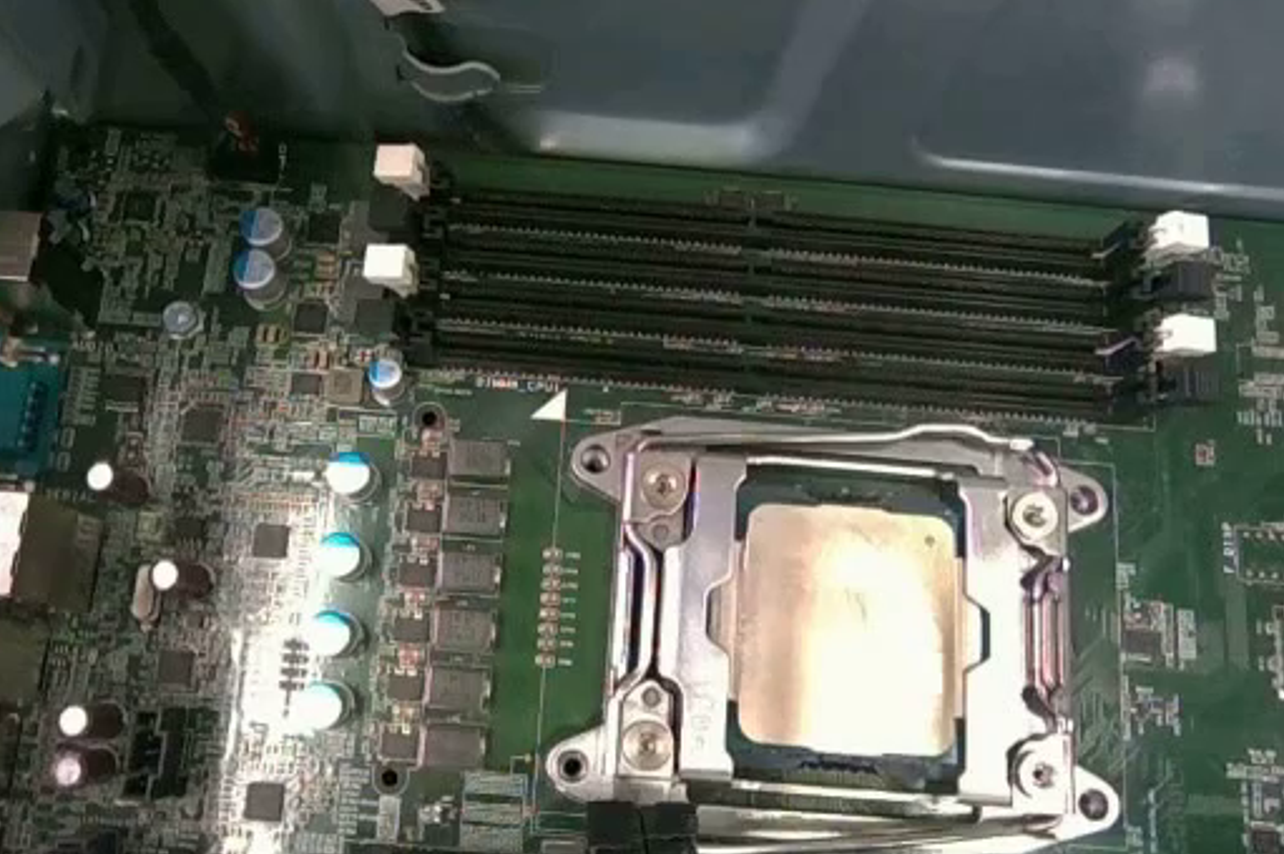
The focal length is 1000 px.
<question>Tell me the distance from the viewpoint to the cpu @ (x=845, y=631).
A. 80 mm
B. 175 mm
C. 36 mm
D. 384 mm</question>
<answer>B</answer>
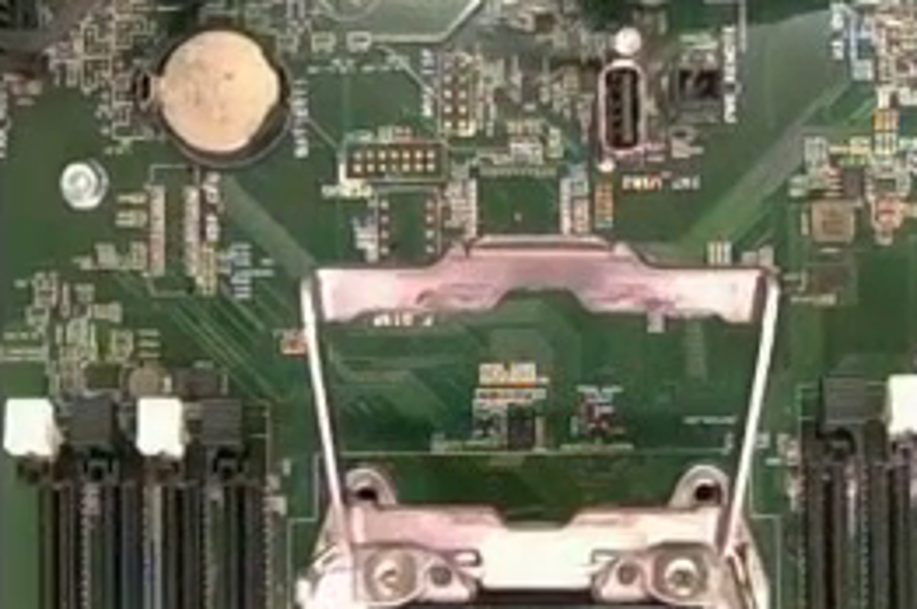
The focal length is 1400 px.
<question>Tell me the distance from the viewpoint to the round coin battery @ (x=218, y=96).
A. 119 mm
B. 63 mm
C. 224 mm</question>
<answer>C</answer>
